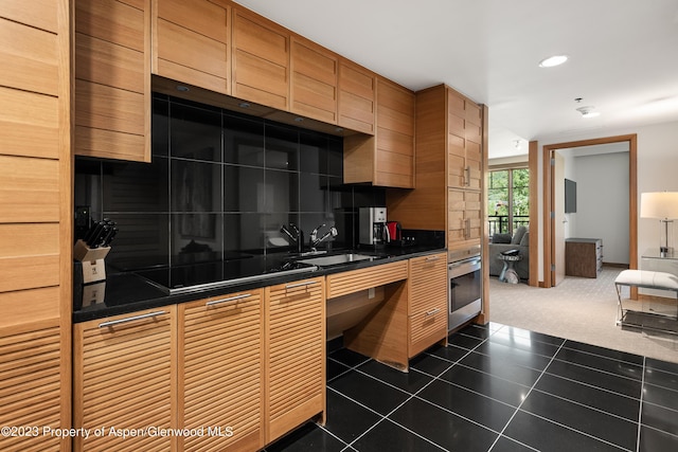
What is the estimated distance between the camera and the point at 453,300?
9.92 feet

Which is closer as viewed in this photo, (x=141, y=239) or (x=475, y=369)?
(x=141, y=239)

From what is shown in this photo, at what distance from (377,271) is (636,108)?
12.4ft

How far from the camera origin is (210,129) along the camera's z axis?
6.80 ft

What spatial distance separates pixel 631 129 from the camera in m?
4.52

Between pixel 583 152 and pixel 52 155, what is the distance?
8.45 meters

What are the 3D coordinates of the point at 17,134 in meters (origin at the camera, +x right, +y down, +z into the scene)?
(-0.95, -0.27, 0.97)

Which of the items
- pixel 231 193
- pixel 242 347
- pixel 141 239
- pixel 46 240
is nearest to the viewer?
pixel 46 240

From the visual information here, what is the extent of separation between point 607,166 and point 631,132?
303 centimetres

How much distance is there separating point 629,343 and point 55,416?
4.11 m

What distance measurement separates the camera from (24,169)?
38.8 inches

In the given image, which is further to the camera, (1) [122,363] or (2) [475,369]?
(2) [475,369]

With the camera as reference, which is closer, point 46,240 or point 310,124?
point 46,240

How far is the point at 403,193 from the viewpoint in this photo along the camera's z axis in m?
3.23

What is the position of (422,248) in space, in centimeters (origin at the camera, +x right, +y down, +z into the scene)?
(73, 20, 288)

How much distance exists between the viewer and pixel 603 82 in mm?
2941

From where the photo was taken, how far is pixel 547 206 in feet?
17.0

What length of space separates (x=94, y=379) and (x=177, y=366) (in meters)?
0.27

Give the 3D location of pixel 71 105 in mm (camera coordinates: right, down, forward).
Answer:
(-877, -396, 1075)

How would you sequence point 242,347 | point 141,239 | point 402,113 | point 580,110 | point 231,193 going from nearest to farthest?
1. point 242,347
2. point 141,239
3. point 231,193
4. point 402,113
5. point 580,110

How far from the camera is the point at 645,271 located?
3771 millimetres

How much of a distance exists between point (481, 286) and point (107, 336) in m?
3.29

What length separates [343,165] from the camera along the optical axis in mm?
2920
